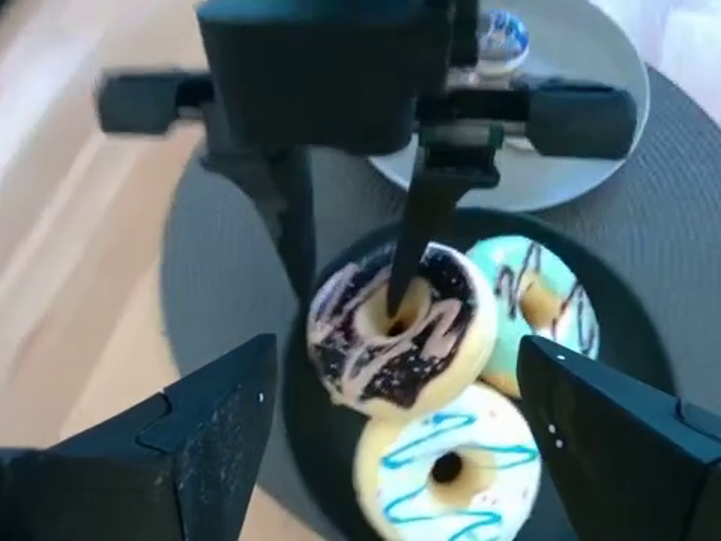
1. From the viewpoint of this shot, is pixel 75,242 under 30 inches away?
Yep
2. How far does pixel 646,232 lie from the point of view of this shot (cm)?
30.9 centimetres
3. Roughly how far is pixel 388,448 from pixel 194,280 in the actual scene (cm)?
16.6 centimetres
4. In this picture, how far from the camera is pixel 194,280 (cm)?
30.4 centimetres
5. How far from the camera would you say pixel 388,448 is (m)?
0.211 metres
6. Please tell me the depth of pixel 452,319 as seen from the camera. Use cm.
19.8 centimetres
